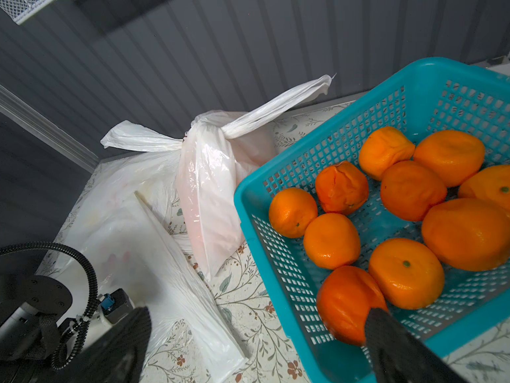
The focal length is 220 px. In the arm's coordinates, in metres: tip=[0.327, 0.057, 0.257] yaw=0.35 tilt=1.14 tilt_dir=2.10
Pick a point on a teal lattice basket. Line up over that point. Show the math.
Teal lattice basket: pixel (432, 68)
Spot straight below the gripper: (319, 350)
Error right in the picture ≈ 0.204 m
Error up in the picture ≈ 0.299 m
Picture right, in the arm's axes = (cos(yaw), sin(yaw)) = (cos(0.35), sin(0.35)) = (0.939, 0.343)
Picture up, in the arm's axes = (-sin(yaw), cos(yaw)) = (-0.343, 0.939)
Move = error right · picture right + error up · picture up = 0.204 · (0.939, 0.343) + 0.299 · (-0.343, 0.939) = (0.089, 0.351) m
Target = tip + move = (0.327, 0.057) + (0.089, 0.351) = (0.416, 0.408) m
Length of the move = √(0.089² + 0.351²) = 0.362 m
Already lined up (within 0.02 m)? 0.362 ≥ 0.02, so no
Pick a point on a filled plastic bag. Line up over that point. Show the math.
Filled plastic bag: pixel (213, 191)
Spot straight below the gripper: (319, 350)
Error right in the picture ≈ -0.118 m
Error up in the picture ≈ 0.177 m
Picture right, in the arm's axes = (cos(yaw), sin(yaw)) = (cos(0.35), sin(0.35)) = (0.939, 0.343)
Picture up, in the arm's axes = (-sin(yaw), cos(yaw)) = (-0.343, 0.939)
Move = error right · picture right + error up · picture up = -0.118 · (0.939, 0.343) + 0.177 · (-0.343, 0.939) = (-0.172, 0.126) m
Target = tip + move = (0.327, 0.057) + (-0.172, 0.126) = (0.155, 0.183) m
Length of the move = √((-0.172)² + 0.126²) = 0.213 m
Already lined up (within 0.02 m)? 0.213 ≥ 0.02, so no
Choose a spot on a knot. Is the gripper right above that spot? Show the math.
Knot: pixel (224, 128)
Spot straight below the gripper: (319, 350)
Error right in the picture ≈ -0.088 m
Error up in the picture ≈ 0.251 m
Picture right, in the arm's axes = (cos(yaw), sin(yaw)) = (cos(0.35), sin(0.35)) = (0.939, 0.343)
Picture up, in the arm's axes = (-sin(yaw), cos(yaw)) = (-0.343, 0.939)
Move = error right · picture right + error up · picture up = -0.088 · (0.939, 0.343) + 0.251 · (-0.343, 0.939) = (-0.169, 0.206) m
Target = tip + move = (0.327, 0.057) + (-0.169, 0.206) = (0.158, 0.263) m
Length of the move = √((-0.169)² + 0.206²) = 0.266 m
Lined up (within 0.02 m)? 0.266 ≥ 0.02, so no
